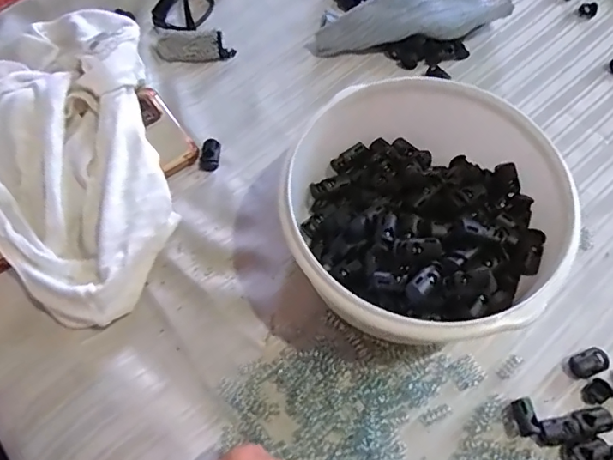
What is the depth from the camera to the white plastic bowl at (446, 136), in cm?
33.0
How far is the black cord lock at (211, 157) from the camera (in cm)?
39.0
